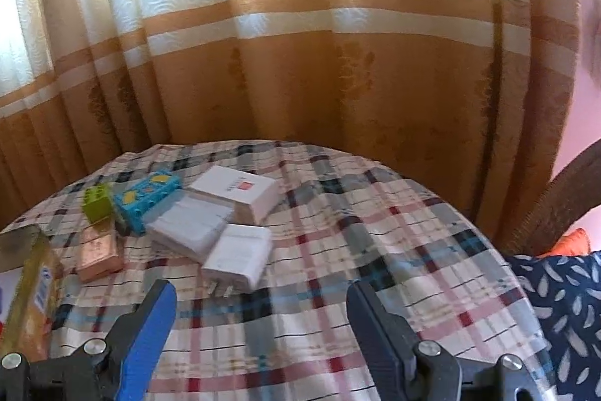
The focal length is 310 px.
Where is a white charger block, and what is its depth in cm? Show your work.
Location: (238, 258)
Opposite edges: (214, 247), (266, 263)
Apparent size = sqrt((266 - 214)^2 + (263 - 247)^2) = 54 px
Physical size: about 3.9 cm
Depth = focal length * physical size / apparent size = 310 * 3.9 / 54 = 22.4 cm
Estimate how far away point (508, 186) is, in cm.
32.0
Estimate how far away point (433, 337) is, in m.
0.143
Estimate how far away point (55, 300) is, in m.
0.218
